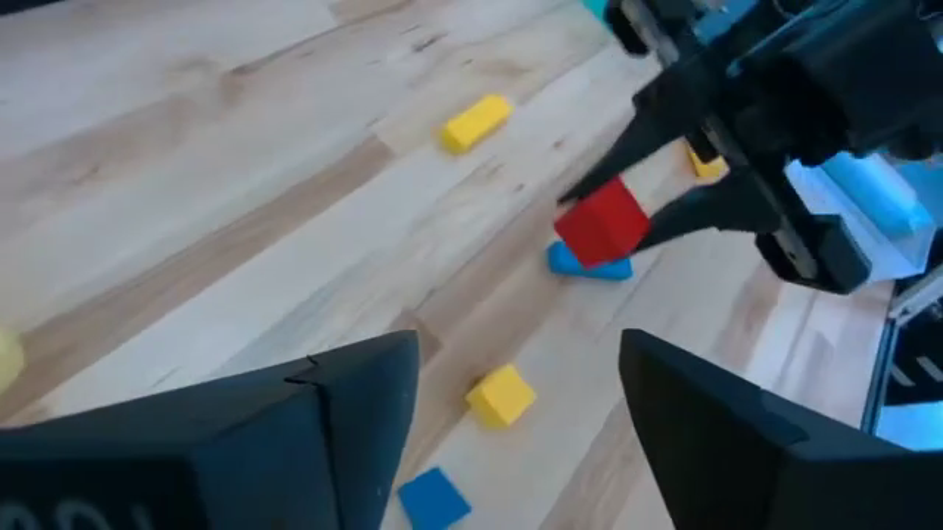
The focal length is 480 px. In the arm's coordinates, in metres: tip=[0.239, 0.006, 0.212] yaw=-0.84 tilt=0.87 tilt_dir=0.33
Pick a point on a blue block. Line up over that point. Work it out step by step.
Blue block: pixel (436, 507)
Spot straight below the gripper: (342, 439)
Error right in the picture ≈ 0.059 m
Error up in the picture ≈ -0.038 m
Picture right, in the arm's axes = (cos(yaw), sin(yaw)) = (cos(-0.84), sin(-0.84)) = (0.667, -0.745)
Picture up, in the arm's axes = (-sin(yaw), cos(yaw)) = (0.745, 0.667)
Move = error right · picture right + error up · picture up = 0.059 · (0.667, -0.745) + (-0.038) · (0.745, 0.667) = (0.011, -0.069) m
New position = tip + move = (0.239, 0.006) + (0.011, -0.069) = (0.250, -0.063) m
Length of the move = √(0.011² + (-0.069)²) = 0.070 m
Lined up before moving (within 0.02 m)? 0.070 ≥ 0.02, so no
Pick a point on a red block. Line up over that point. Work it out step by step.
Red block: pixel (604, 225)
Spot straight below the gripper: (342, 439)
Error right in the picture ≈ 0.077 m
Error up in the picture ≈ 0.080 m
Picture right, in the arm's axes = (cos(yaw), sin(yaw)) = (cos(-0.84), sin(-0.84)) = (0.667, -0.745)
Picture up, in the arm's axes = (-sin(yaw), cos(yaw)) = (0.745, 0.667)
Move = error right · picture right + error up · picture up = 0.077 · (0.667, -0.745) + 0.080 · (0.745, 0.667) = (0.111, -0.004) m
New position = tip + move = (0.239, 0.006) + (0.111, -0.004) = (0.350, 0.002) m
Length of the move = √(0.111² + (-0.004)²) = 0.111 m
Lined up before moving (within 0.02 m)? 0.111 ≥ 0.02, so no
